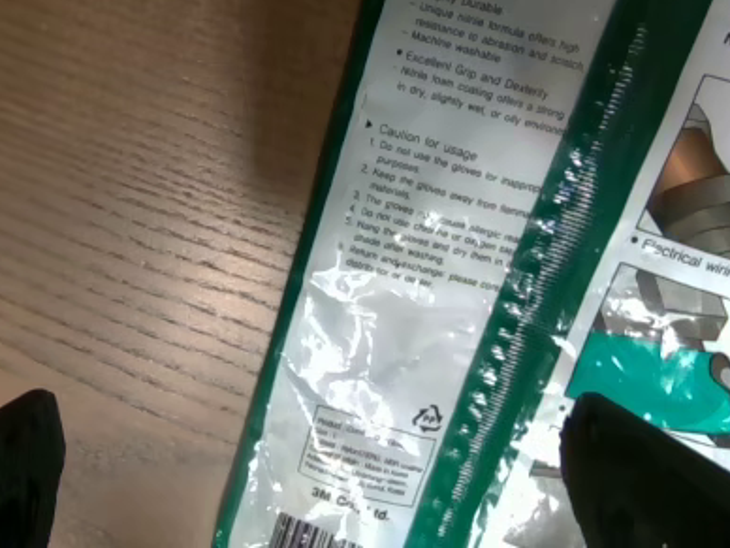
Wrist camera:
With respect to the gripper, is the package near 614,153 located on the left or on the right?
right
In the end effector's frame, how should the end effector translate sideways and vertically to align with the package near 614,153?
right 0.073 m, up 0.021 m
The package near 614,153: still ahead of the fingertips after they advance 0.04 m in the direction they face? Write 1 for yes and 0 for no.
1
